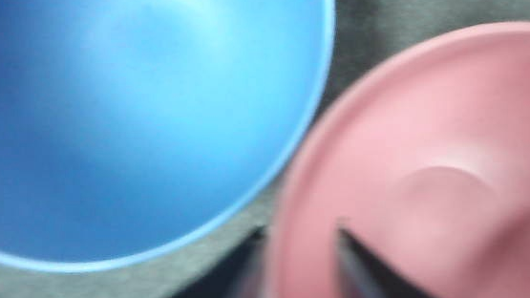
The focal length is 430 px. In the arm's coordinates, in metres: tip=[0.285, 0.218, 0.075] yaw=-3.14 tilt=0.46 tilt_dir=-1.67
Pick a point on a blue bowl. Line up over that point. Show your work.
Blue bowl: at (161, 53)
Going straight down, the gripper lands at: (299, 232)
Error right in the image: about -0.060 m
Error up in the image: about 0.072 m
Image right, in the arm's axes = (cos(yaw), sin(yaw)) = (cos(-3.14), sin(-3.14)) = (-1.000, -0.002)
Image up, in the arm's axes = (-sin(yaw), cos(yaw)) = (0.002, -1.000)
Move = error right * image right + error up * image up = -0.060 * (-1.000, -0.002) + 0.072 * (0.002, -1.000) = (0.060, -0.072) m
New position = tip + move = (0.285, 0.218) + (0.060, -0.072) = (0.345, 0.146) m
Length of the move = sqrt(0.060^2 + (-0.072)^2) = 0.094 m
Lined up before the move (within 0.02 m)? 0.094 >= 0.02, so no
